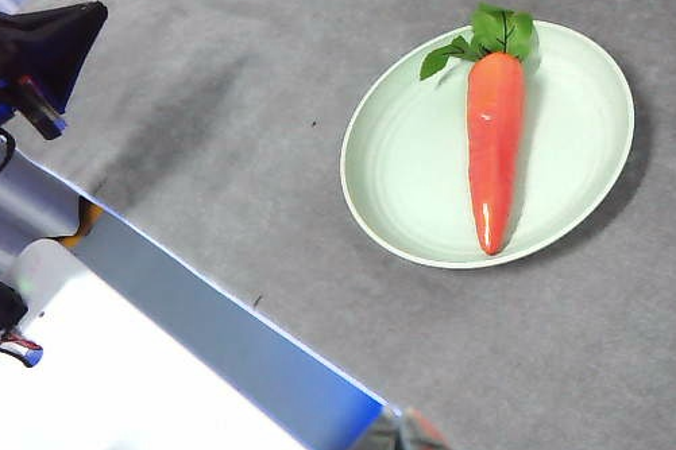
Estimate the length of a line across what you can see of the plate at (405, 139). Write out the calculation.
Physical size ≈ 20.1 cm
Opposite edges: (342, 157), (631, 135)
Apparent size = √((631 - 342)² + (157 - 135)²) = 290 px
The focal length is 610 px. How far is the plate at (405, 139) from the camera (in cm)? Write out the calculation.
Distance from the camera = focal length · physical size / apparent size = 610 · 20.1 / 290 = 42.3 cm
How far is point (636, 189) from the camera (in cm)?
38.5
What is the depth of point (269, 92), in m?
0.52
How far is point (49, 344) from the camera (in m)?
0.49
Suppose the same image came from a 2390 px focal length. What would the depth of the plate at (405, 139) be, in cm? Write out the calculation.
Distance from the camera = focal length · physical size / apparent size = 2390 · 20.1 / 290 = 165.7 cm
